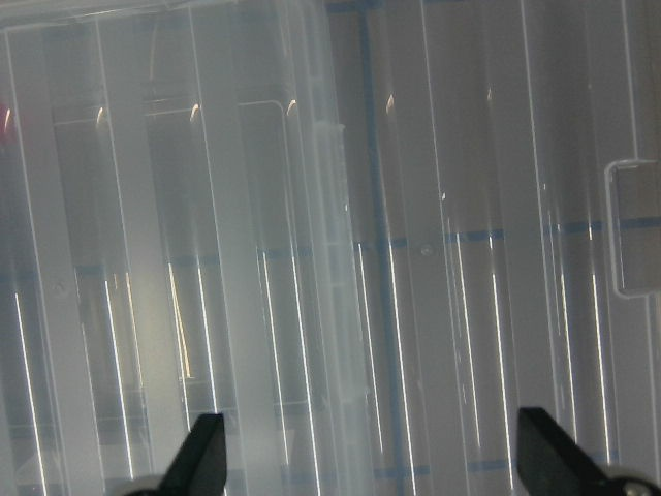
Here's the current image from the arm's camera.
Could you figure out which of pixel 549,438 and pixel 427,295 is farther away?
pixel 427,295
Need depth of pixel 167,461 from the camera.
approximately 0.393 m
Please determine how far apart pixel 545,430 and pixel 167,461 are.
approximately 0.351 m
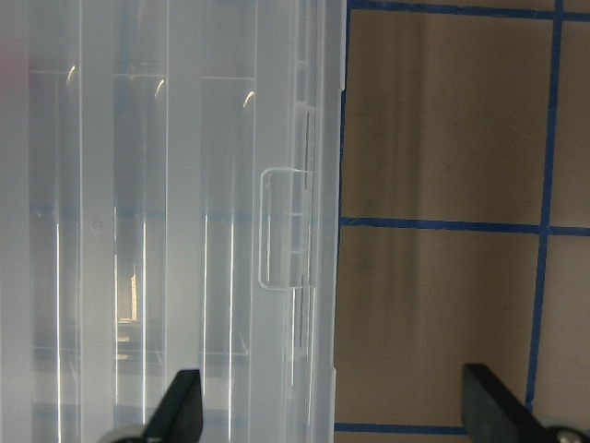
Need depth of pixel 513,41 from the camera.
approximately 0.471 m
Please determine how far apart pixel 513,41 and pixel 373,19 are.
approximately 0.157 m
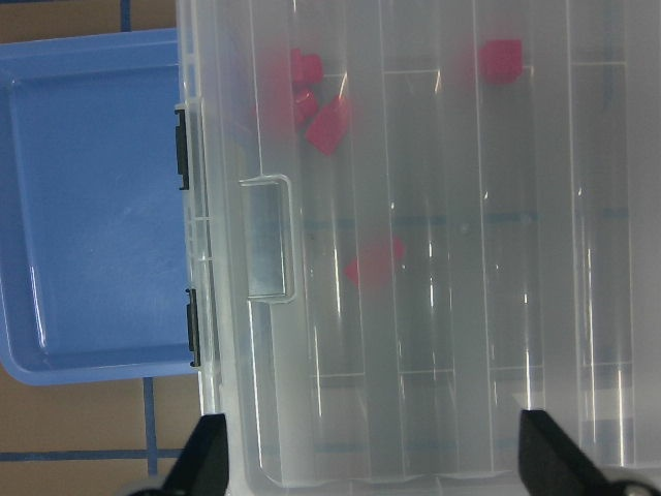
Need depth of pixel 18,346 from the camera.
approximately 0.462 m
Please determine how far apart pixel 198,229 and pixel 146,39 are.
approximately 0.266 m
